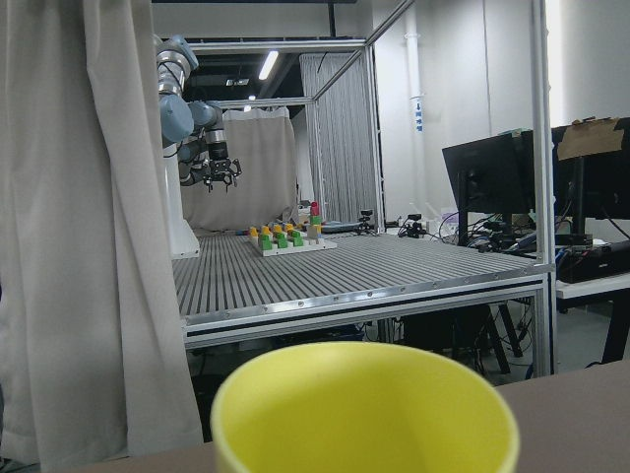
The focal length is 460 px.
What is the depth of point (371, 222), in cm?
235.6
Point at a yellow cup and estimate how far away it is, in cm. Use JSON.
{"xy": [331, 406], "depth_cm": 14.8}
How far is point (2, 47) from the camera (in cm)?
82.2
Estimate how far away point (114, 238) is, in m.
0.883
